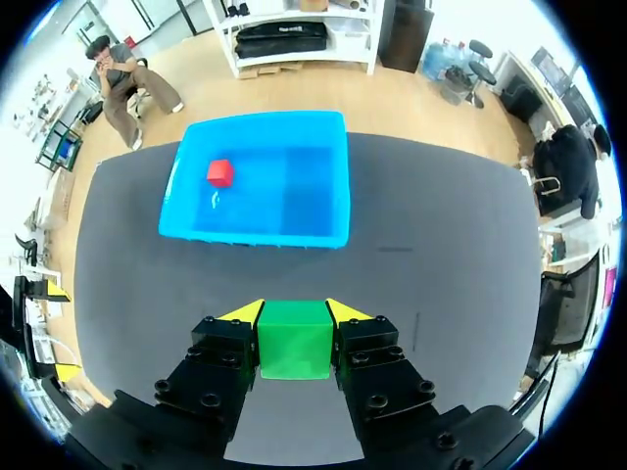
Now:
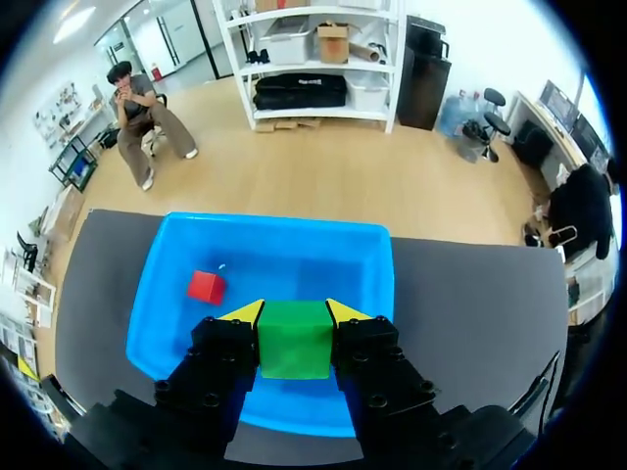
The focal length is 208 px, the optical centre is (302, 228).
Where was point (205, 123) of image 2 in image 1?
[187, 78]
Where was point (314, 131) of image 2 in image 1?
[297, 74]
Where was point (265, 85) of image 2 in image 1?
[246, 35]
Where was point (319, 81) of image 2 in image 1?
[300, 28]
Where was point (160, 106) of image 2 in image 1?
[142, 68]
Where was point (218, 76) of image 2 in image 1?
[196, 33]
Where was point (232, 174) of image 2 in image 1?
hidden
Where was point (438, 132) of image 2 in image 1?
[421, 75]
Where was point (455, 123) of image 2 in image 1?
[438, 68]
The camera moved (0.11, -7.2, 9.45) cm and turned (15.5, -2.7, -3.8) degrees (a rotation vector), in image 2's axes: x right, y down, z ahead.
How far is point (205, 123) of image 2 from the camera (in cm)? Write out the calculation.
Match in image 1: (187, 78)
Lens distortion: too large to triangulate
Depth ~ 181.0 cm
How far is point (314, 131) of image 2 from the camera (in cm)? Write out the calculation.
Match in image 1: (297, 74)
Lens distortion: too large to triangulate
Depth ~ 148.3 cm
